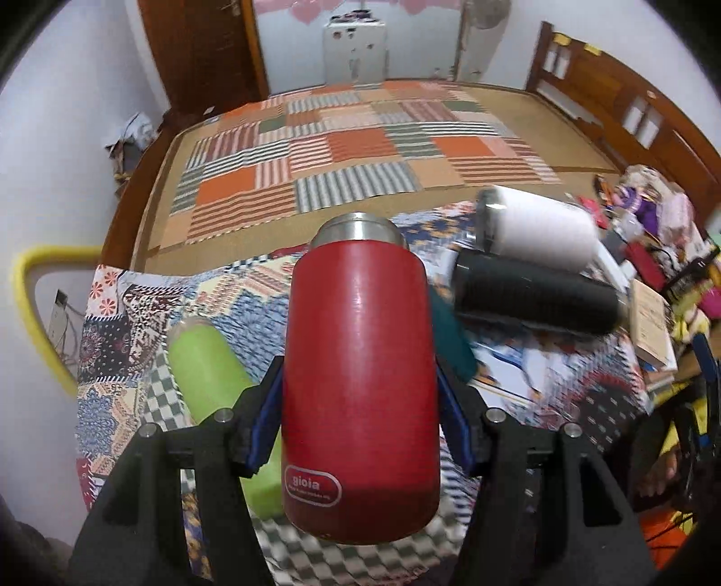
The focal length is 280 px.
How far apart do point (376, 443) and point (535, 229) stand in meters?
0.235

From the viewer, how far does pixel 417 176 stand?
63.6cm

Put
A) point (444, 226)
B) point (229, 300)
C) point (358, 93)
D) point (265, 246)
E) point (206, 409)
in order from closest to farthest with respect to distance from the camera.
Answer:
point (206, 409)
point (229, 300)
point (444, 226)
point (265, 246)
point (358, 93)

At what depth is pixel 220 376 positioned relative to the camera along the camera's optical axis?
0.596 feet

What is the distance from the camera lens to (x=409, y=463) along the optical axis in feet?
0.247

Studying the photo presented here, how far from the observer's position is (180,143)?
32.33 inches

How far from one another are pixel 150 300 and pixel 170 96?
8.196ft

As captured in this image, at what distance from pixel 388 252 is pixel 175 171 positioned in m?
0.968

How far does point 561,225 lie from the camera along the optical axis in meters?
0.212

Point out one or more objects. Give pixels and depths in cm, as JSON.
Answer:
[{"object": "red flask", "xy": [361, 374], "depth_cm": 8.3}, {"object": "black flask", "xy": [536, 297], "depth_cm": 19.9}, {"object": "white flask", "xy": [541, 230], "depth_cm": 21.6}, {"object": "green cup", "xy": [211, 374], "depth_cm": 18.0}]

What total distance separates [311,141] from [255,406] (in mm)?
812

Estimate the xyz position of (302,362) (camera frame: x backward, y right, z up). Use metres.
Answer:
(-0.091, -0.020, -0.025)

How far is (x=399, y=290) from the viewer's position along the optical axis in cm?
10.1

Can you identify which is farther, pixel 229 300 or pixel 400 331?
pixel 229 300

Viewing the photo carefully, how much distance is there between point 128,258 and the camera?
517mm

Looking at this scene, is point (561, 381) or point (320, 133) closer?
point (561, 381)

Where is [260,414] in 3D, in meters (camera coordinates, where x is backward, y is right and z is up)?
(-0.079, -0.033, -0.040)

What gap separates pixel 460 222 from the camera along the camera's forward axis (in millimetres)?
320
